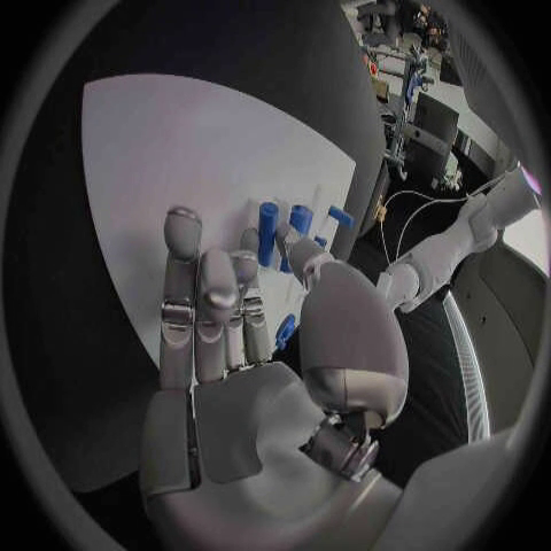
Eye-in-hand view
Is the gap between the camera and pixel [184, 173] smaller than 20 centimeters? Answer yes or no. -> Yes
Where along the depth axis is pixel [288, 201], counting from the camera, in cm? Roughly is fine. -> Approx. 17 centimeters
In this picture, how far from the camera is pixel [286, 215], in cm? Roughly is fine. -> Approx. 18 centimeters
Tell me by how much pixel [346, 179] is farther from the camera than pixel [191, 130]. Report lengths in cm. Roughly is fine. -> Approx. 19 centimeters
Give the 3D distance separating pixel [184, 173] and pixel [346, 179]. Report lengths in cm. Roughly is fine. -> Approx. 29 centimeters
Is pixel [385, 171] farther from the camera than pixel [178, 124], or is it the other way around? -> Pixel [385, 171]
